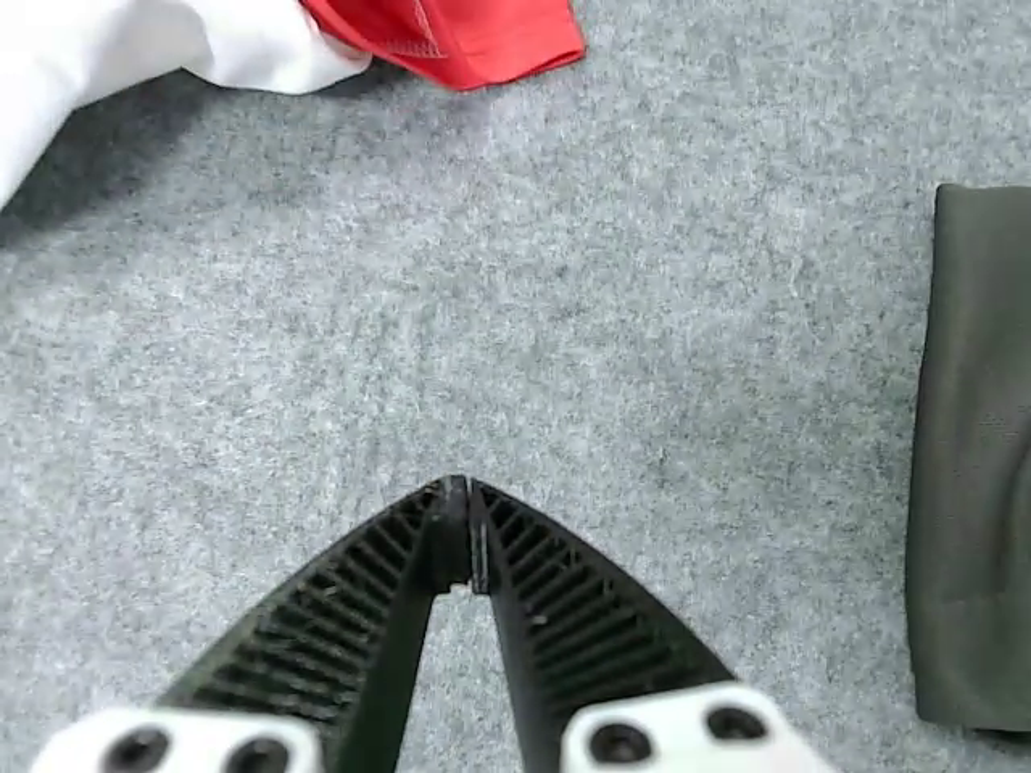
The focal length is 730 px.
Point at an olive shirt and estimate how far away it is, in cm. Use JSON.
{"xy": [975, 485], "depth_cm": 21.7}
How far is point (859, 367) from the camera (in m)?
0.224
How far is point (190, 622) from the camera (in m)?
0.237
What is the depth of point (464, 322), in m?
0.239
